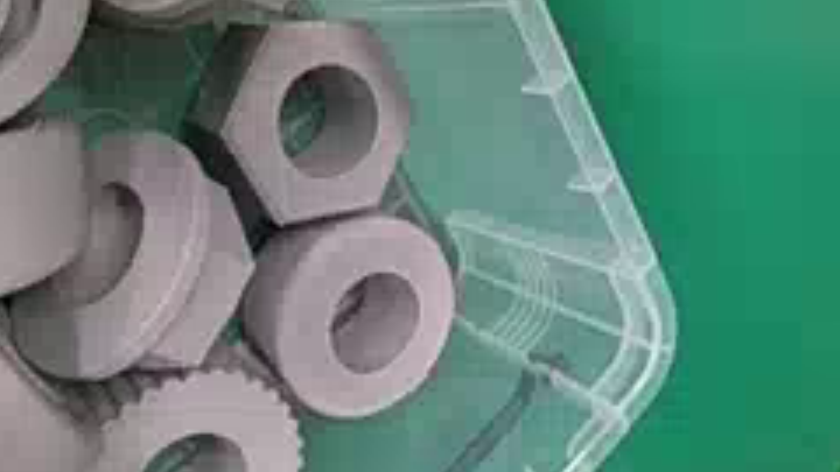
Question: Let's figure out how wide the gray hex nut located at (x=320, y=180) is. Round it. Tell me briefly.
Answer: The width across the gray hex nut located at (x=320, y=180) works out to 0.10 m.

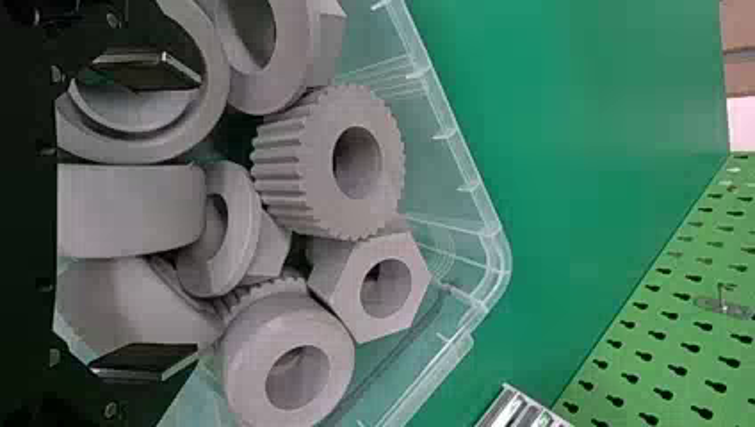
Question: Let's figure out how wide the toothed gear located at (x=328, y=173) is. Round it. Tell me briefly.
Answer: The width across the toothed gear located at (x=328, y=173) works out to 0.11 m.

